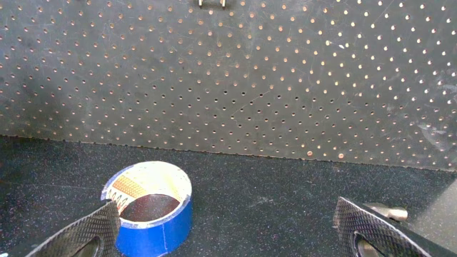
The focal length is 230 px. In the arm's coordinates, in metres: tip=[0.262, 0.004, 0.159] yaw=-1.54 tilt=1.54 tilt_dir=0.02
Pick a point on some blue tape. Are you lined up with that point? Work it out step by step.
Blue tape: at (149, 207)
Going straight down, the gripper lands: below the image
Error right in the image ≈ -0.084 m
Error up in the image ≈ 0.123 m
Image right, in the arm's axes = (cos(yaw), sin(yaw)) = (cos(-1.54), sin(-1.54)) = (0.031, -1.000)
Image up, in the arm's axes = (-sin(yaw), cos(yaw)) = (1.000, 0.031)
Move = error right × image right + error up × image up = -0.084 × (0.031, -1.000) + 0.123 × (1.000, 0.031) = (0.120, 0.088) m
New position = tip + move = (0.262, 0.004) + (0.120, 0.088) = (0.382, 0.092) m
Distance to move = √(0.120² + 0.088²) = 0.149 m
Lined up (within 0.02 m)? 0.149 ≥ 0.02, so no
